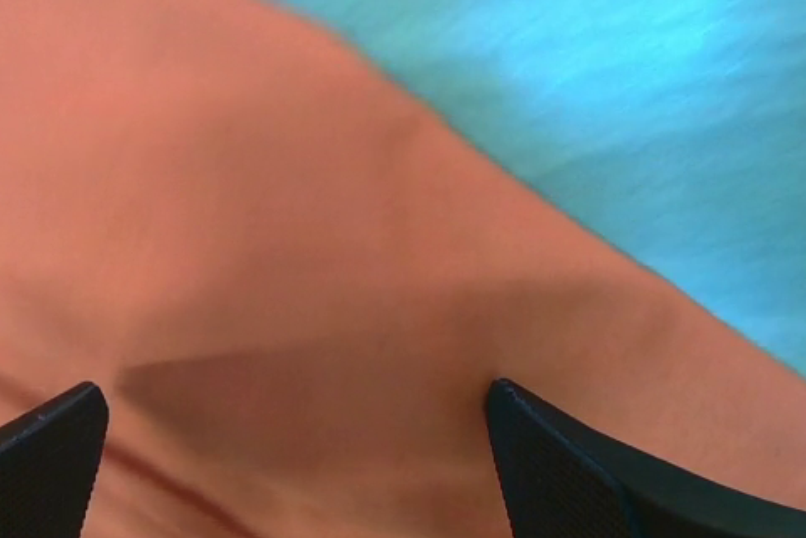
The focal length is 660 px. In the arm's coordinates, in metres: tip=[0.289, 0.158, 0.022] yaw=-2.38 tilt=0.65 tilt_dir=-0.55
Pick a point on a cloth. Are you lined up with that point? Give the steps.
Cloth: at (69, 162)
Spot straight below the gripper: (297, 387)
Offset right in the image ≈ -0.054 m
Offset up in the image ≈ 0.052 m
Image right, in the arm's axes = (cos(yaw), sin(yaw)) = (cos(-2.38), sin(-2.38)) = (-0.724, -0.690)
Image up, in the arm's axes = (-sin(yaw), cos(yaw)) = (0.690, -0.724)
Move = offset right * image right + offset up * image up = -0.054 * (-0.724, -0.690) + 0.052 * (0.690, -0.724) = (0.075, 0.000) m
Target = tip + move = (0.289, 0.158) + (0.075, 0.000) = (0.364, 0.158) m
Length of the move = sqrt(0.075^2 + 0.000^2) = 0.075 m
Lined up (within 0.02 m)? 0.075 >= 0.02, so no
